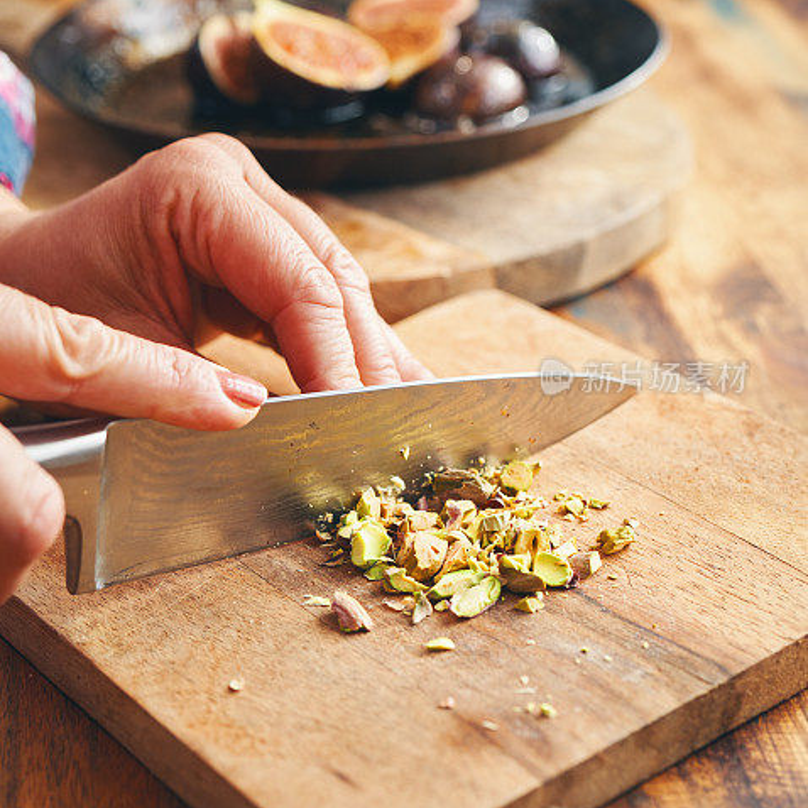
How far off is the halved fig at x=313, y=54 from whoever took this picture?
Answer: Roughly 78.3 centimeters from the viewpoint.
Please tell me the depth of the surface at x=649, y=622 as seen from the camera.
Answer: I'd say 55.8 centimeters.
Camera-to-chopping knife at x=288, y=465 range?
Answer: 58.2 centimeters.
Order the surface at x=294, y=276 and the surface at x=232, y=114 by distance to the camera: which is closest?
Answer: The surface at x=294, y=276, I think.
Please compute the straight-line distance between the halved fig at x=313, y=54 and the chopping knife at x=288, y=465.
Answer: I'd say 25.2 centimeters.
